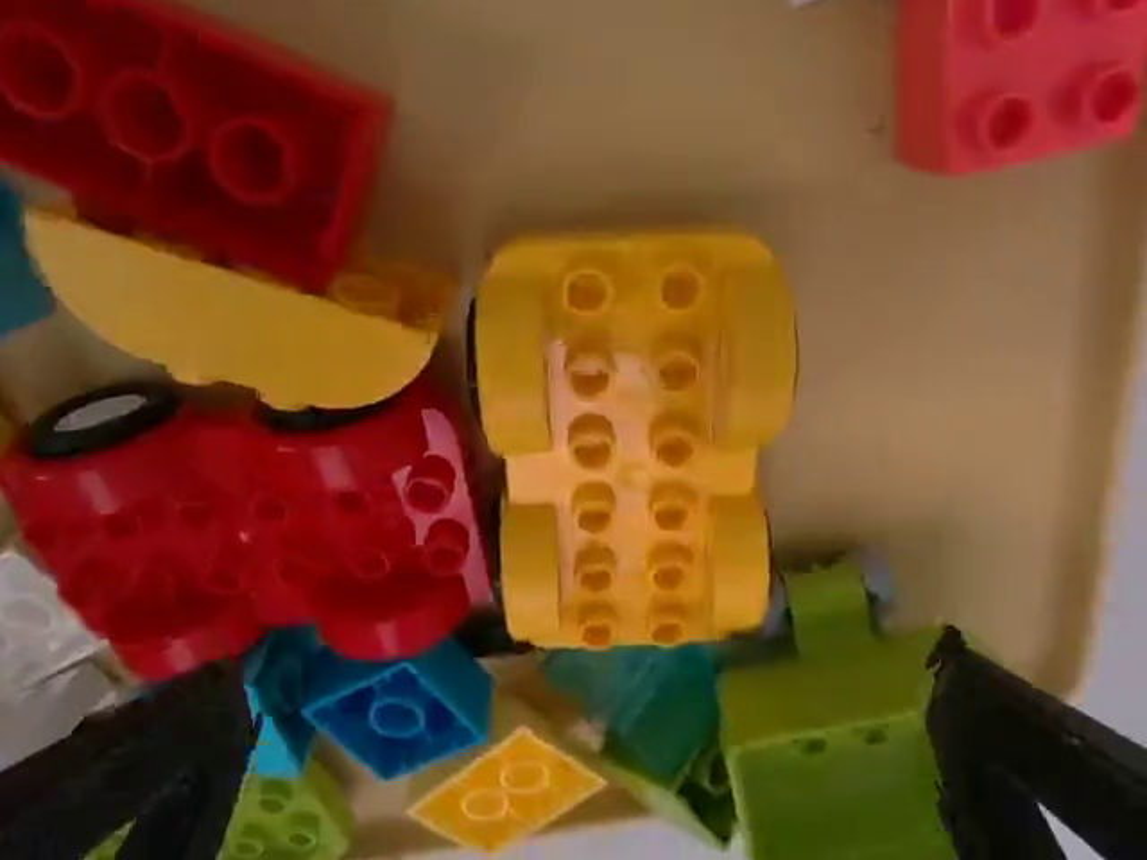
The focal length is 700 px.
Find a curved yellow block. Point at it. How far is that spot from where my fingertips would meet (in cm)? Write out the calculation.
Where the fingertips would meet: pixel (592, 690), depth: about 9.5 cm
Curved yellow block: pixel (233, 319), depth: about 11.7 cm
Ahead = object depth - fingertip depth = 11.7 - 9.5 = 2.2 cm
Right of the fingertips: about -6.0 cm
Down from the fingertips: about -5.4 cm
Straight-line distance = sqrt(ahead^2 + right^2 + down^2) = sqrt(2.2^2 + (-6.0)^2 + (-5.4)^2) = 8.4 cm
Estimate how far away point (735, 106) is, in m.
0.132
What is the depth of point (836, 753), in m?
0.148
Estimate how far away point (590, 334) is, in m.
0.129
